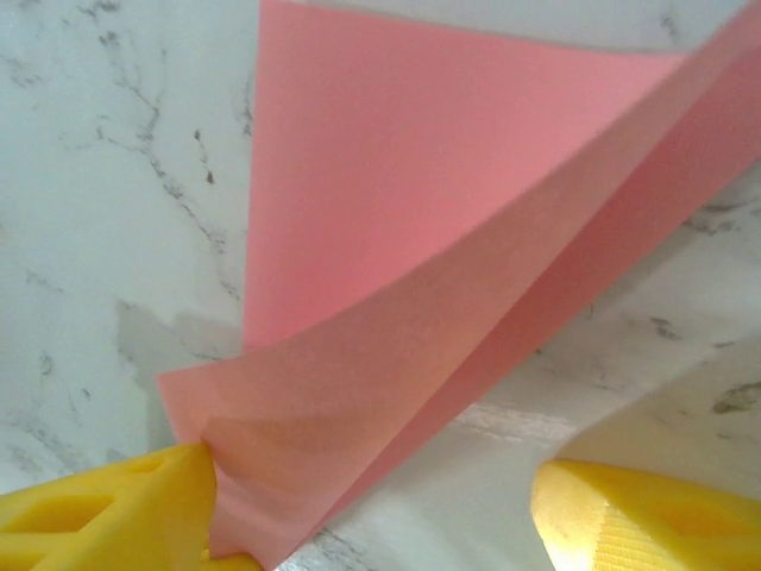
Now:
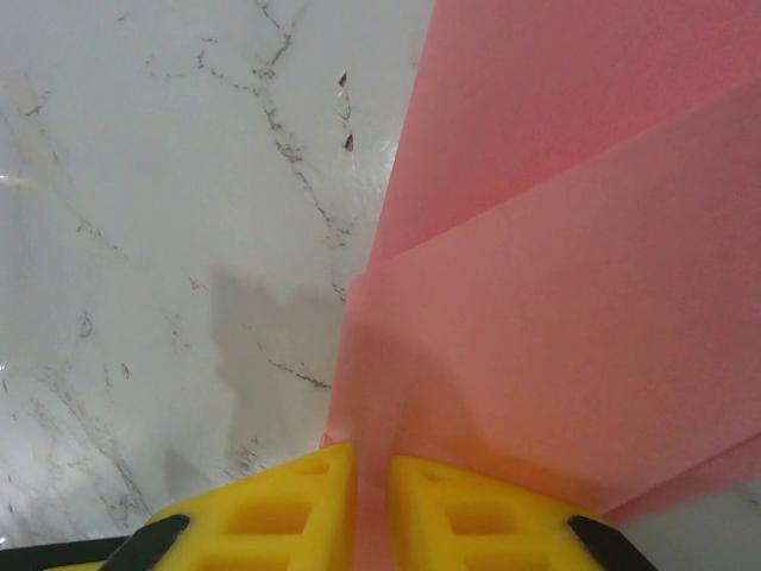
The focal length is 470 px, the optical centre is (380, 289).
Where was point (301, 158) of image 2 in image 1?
[182, 194]
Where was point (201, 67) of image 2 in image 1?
[101, 137]
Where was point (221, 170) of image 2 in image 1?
[130, 212]
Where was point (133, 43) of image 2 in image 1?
[47, 125]
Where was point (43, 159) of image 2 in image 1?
out of view
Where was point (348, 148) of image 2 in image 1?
[211, 182]
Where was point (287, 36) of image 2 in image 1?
[155, 109]
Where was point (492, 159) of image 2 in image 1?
[295, 175]
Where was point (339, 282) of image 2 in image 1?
[225, 280]
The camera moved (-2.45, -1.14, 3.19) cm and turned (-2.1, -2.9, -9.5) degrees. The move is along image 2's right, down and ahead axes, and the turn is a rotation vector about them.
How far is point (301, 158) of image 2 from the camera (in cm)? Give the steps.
In image 1: (182, 194)
Lens distortion: small
Without the rotation = (182, 194) rotated by (2.1, 2.9, 9.5) degrees = (227, 149)
Shift in x = 227 - 301 = -74 px
Pixels from centre = 227 - 380 = -153 px
Depth = (focal length * move right - pixels from centre * move ahead) / shift = (470 * (-2.45) - (-153) * 3.19) / (-74) = (-1151.5 - (-488.07)) / (-74) = -663.43 / (-74) = 9.0 cm
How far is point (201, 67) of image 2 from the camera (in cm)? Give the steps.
In image 1: (101, 137)
Lens distortion: small
Without the rotation = (101, 137) rotated by (2.1, 2.9, 9.5) degrees = (158, 80)
Shift in x = 158 - 201 = -43 px
Pixels from centre = 158 - 380 = -222 px
Depth = (focal length * move right - pixels from centre * move ahead) / shift = (470 * (-2.45) - (-222) * 3.19) / (-43) = (-1151.5 - (-708.18)) / (-43) = -443.32 / (-43) = 10.3 cm
